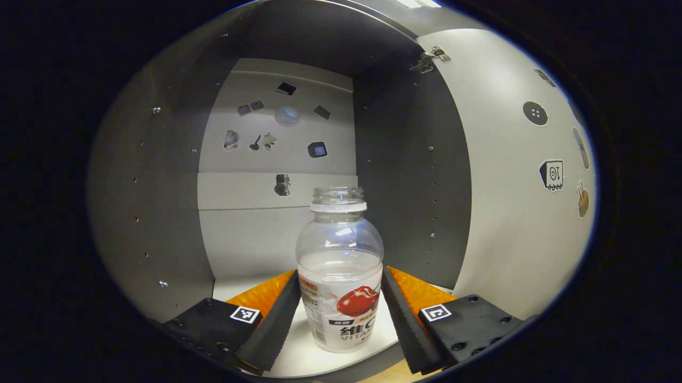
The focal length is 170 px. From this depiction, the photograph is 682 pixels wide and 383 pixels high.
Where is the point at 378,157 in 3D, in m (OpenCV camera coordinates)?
(0.082, -0.090, 0.348)

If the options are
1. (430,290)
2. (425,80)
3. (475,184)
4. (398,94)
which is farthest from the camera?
(398,94)

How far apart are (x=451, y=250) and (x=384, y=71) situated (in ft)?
1.498

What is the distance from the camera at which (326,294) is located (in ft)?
0.304

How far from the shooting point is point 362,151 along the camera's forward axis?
0.390 meters

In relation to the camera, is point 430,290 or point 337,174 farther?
point 337,174

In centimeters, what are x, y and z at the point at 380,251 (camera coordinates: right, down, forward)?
(2.8, 4.5, 11.0)

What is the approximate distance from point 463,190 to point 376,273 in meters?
0.186

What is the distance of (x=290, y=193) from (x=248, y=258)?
17.1 centimetres

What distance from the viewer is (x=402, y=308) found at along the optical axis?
0.074m

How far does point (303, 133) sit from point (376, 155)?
167 mm

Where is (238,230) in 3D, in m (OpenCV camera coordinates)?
(-0.185, 0.075, 0.270)

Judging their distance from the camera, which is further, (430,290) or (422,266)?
(422,266)

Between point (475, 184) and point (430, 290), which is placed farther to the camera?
point (475, 184)

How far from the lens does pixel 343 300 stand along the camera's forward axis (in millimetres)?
92

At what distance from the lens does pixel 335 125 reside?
0.388 m

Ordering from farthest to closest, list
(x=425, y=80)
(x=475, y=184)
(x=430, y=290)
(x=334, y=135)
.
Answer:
1. (x=334, y=135)
2. (x=425, y=80)
3. (x=475, y=184)
4. (x=430, y=290)

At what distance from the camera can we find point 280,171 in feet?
1.028

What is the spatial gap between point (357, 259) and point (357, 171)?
328 millimetres

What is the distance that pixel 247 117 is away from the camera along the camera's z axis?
0.918 feet

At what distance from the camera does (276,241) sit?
30.6cm

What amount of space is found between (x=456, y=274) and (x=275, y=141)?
0.421 metres

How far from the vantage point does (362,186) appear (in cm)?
39.0
